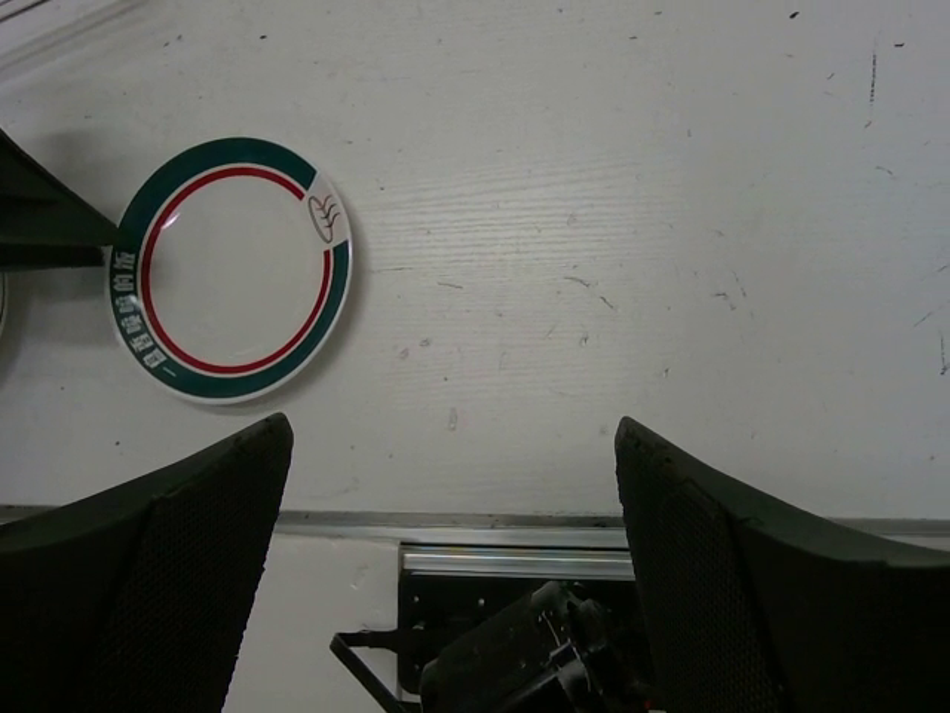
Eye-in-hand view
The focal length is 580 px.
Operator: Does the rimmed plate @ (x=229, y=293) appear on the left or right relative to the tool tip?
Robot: To reach the rimmed plate @ (x=229, y=293), the hand has to go left.
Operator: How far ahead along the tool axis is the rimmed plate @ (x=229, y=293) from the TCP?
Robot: The along-axis distance from the fingertips to the rimmed plate @ (x=229, y=293) works out to 0.207 m.
